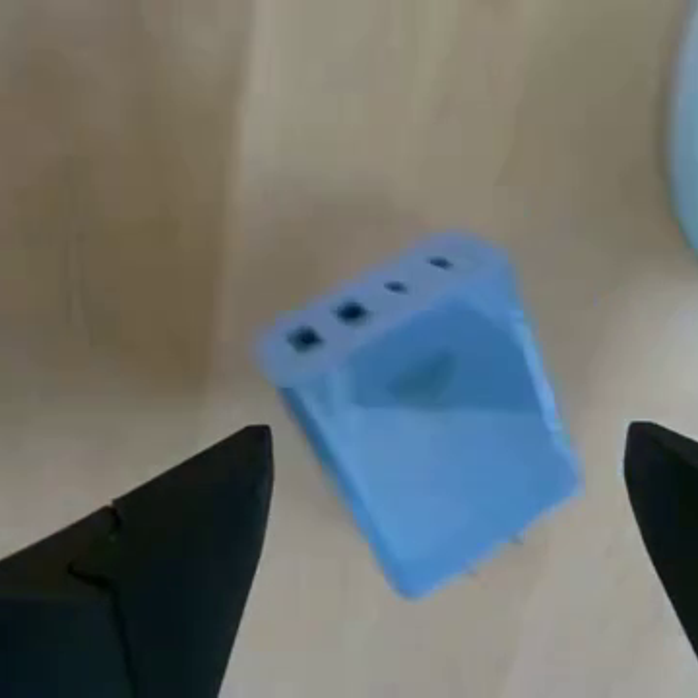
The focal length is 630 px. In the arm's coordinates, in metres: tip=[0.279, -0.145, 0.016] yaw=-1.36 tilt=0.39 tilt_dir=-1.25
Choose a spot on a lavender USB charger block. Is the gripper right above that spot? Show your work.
Lavender USB charger block: pixel (425, 412)
Going straight down, the gripper lands at: (443, 439)
Gap right in the image ≈ -0.004 m
Gap up in the image ≈ 0.006 m
Image right, in the arm's axes = (cos(yaw), sin(yaw)) = (cos(-1.36), sin(-1.36)) = (0.209, -0.978)
Image up, in the arm's axes = (-sin(yaw), cos(yaw)) = (0.978, 0.209)
Move = gap right × image right + gap up × image up = -0.004 × (0.209, -0.978) + 0.006 × (0.978, 0.209) = (0.005, 0.005) m
New position = tip + move = (0.279, -0.145) + (0.005, 0.005) = (0.284, -0.140) m
Length of the move = √(0.005² + 0.005²) = 0.007 m
Lined up (within 0.02 m)? 0.007 < 0.02, so yes
